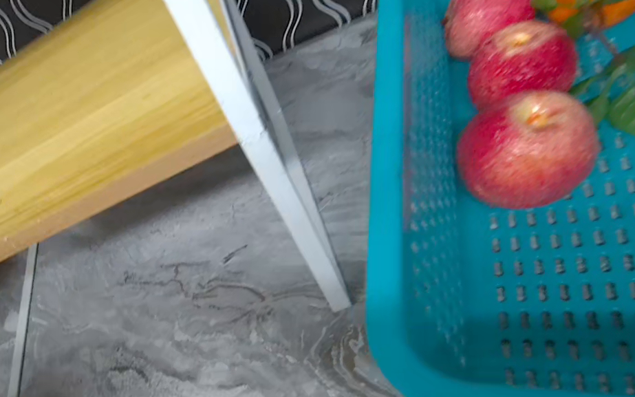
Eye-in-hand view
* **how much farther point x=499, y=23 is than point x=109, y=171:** 17cm
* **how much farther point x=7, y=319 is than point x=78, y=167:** 17cm
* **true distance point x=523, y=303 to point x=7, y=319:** 42cm
